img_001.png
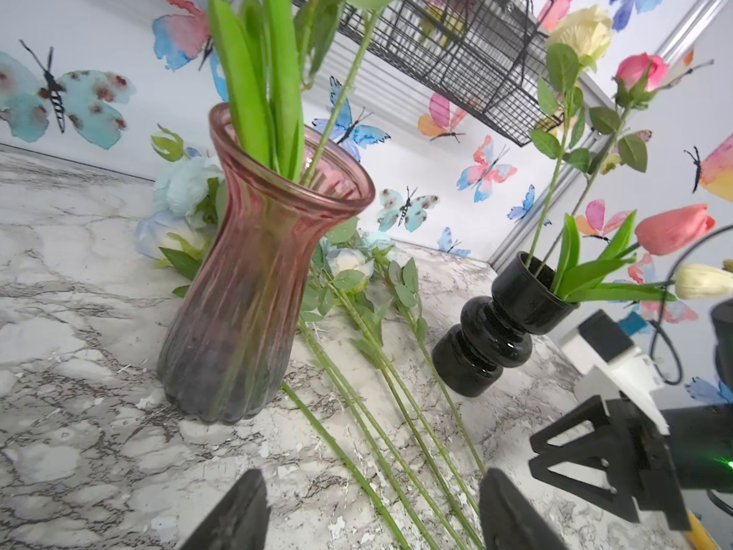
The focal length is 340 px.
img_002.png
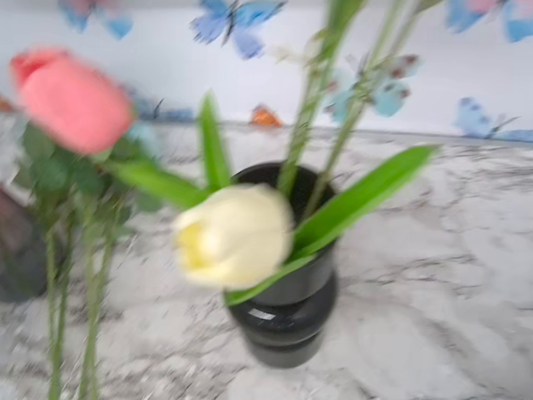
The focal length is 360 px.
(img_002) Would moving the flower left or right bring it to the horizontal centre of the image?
right
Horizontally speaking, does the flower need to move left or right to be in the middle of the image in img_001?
left
